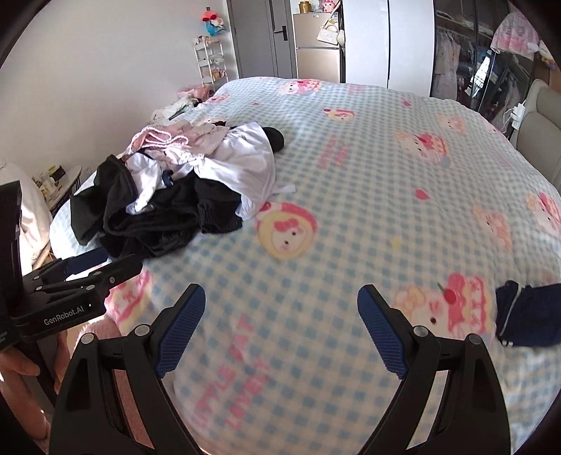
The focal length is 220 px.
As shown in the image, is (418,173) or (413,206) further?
(418,173)

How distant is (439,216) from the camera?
36.7cm

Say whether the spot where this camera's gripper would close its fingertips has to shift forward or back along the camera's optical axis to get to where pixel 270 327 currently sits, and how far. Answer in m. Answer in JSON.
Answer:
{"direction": "forward", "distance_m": 0.134}

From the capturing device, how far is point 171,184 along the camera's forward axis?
0.379 meters

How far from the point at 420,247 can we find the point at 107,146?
2249mm

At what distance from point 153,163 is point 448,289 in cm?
59.6

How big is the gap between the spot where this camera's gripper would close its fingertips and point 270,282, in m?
0.191

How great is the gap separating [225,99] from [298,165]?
2.618 ft

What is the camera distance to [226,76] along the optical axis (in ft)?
7.226

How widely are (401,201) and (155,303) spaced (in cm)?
50.6

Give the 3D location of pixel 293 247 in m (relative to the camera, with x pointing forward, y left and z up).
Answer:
(0.356, -0.024, -0.033)

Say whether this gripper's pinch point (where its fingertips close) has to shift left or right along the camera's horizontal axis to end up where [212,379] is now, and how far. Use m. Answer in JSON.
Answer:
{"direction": "left", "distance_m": 0.087}

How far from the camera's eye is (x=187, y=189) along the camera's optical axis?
40.1cm

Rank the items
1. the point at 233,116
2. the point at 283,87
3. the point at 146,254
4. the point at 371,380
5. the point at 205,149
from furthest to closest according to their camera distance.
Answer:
the point at 283,87
the point at 233,116
the point at 205,149
the point at 146,254
the point at 371,380

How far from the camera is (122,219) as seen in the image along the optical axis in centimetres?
33.3

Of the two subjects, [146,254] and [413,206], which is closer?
[146,254]

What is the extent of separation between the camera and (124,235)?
0.318 metres

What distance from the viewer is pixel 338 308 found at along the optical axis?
0.269m

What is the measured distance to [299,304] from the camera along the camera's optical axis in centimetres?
28.2

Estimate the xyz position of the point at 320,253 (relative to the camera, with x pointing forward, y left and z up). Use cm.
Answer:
(34.1, -6.7, -4.1)

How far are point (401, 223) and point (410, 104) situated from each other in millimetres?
700

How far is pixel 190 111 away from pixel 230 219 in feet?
2.986

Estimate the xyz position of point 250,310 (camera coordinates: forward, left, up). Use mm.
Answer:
(283, 40, -115)

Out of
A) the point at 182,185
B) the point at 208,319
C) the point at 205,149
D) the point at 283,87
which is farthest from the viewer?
the point at 283,87

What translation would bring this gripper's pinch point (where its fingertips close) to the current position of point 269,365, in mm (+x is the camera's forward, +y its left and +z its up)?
(97, 12, -134)

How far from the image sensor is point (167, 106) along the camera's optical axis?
172.4cm

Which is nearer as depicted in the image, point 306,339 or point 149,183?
point 306,339
